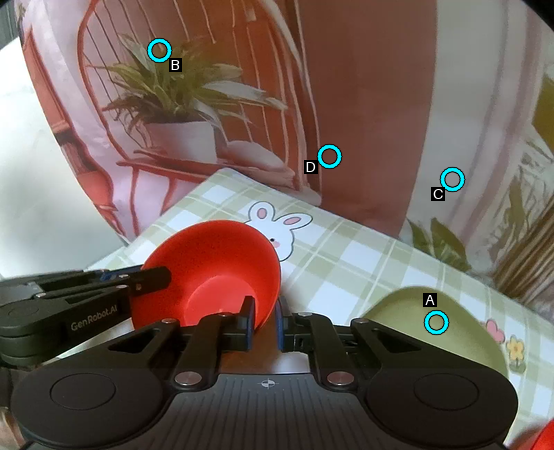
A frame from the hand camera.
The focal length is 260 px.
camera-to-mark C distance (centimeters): 19.1
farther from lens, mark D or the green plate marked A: mark D
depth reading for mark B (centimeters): 22.7
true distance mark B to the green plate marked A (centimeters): 39.9
